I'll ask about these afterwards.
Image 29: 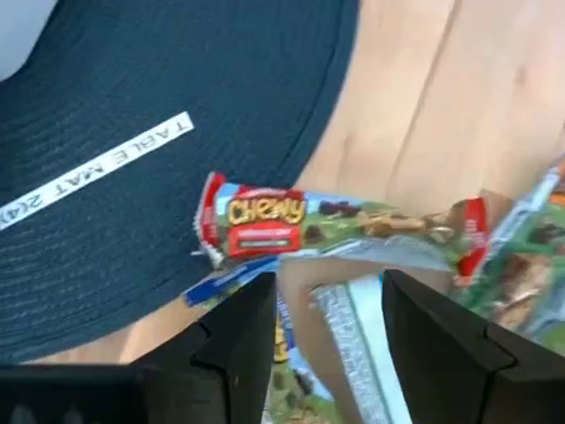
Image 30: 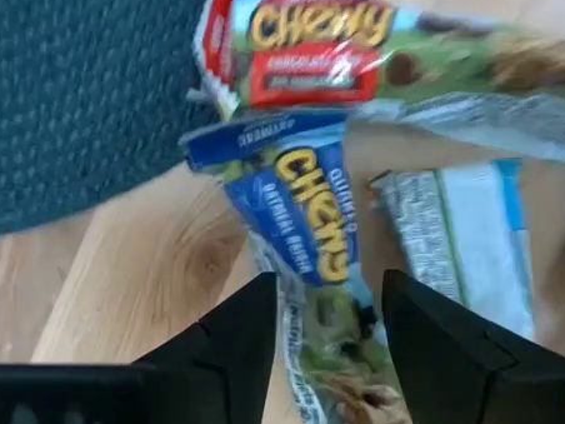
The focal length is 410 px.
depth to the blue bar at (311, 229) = 94 mm.
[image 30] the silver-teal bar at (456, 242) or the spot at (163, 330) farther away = The spot at (163, 330).
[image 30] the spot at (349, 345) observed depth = 100 mm.
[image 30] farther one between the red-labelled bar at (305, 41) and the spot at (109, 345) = The spot at (109, 345).
